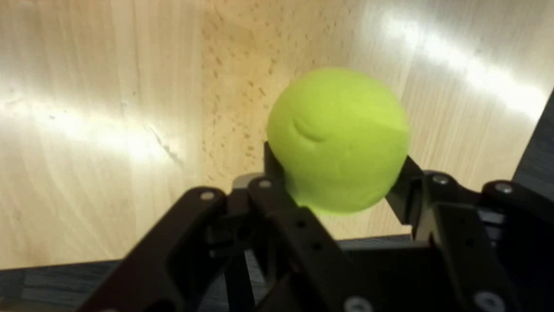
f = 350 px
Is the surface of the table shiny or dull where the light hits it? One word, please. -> Shiny
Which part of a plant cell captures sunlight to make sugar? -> The chloroplast
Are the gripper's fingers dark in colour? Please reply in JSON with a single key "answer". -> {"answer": "yes"}
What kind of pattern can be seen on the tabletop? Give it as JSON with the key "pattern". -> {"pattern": "wood grain with small brown flecks"}
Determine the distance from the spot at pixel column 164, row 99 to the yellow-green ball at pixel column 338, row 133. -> 113 mm
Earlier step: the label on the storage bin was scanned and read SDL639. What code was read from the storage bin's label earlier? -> SDL639
